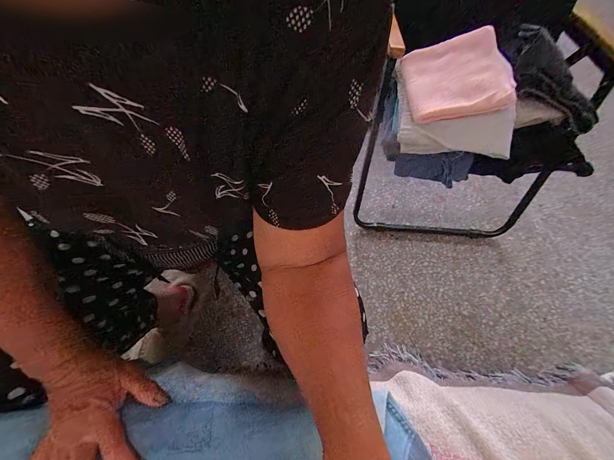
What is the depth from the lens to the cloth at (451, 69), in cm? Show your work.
Edge pixels: (406, 95), (510, 64)
True span parallel to the image plane: about 20.8 cm
Span in the image = sqrt((510 - 406)^2 + (95 - 64)^2) = 109 px
Focal length: about 270 px
Distance = focal length * true span / span in the image = 270 * 20.8 / 109 = 51.5 cm
